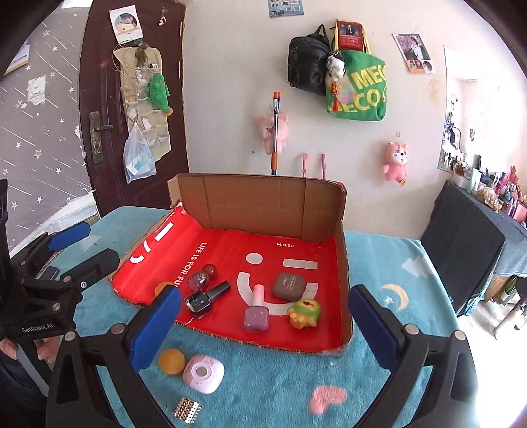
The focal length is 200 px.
How far from the camera would you say the green toy at pixel (305, 313) is (cm)?
about 24.3 centimeters

which is deeper the purple polish bottle at pixel (257, 313) or the glitter bottle at pixel (202, 276)
the glitter bottle

camera to the black polish bottle at pixel (206, 298) distance pls
Answer in cm.
about 27.7 centimeters

Let me know the depth of the pink compact at pixel (203, 374). Answer in cm.
about 18.2 centimeters

How far do you reckon the green toy at pixel (305, 313) is from the table at pixel (379, 379) (cm)?
about 14.6 centimeters

